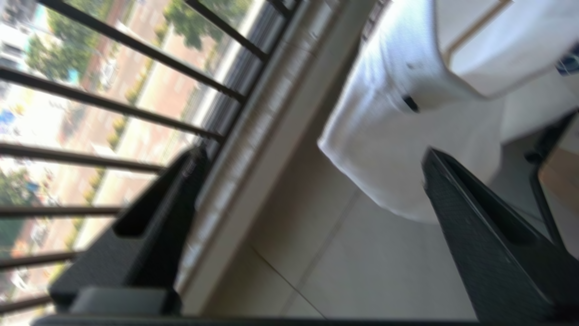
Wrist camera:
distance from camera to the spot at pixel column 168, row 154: 0.834 m
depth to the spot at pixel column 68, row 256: 0.787 m
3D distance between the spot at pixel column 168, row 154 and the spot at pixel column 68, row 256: 0.379 m
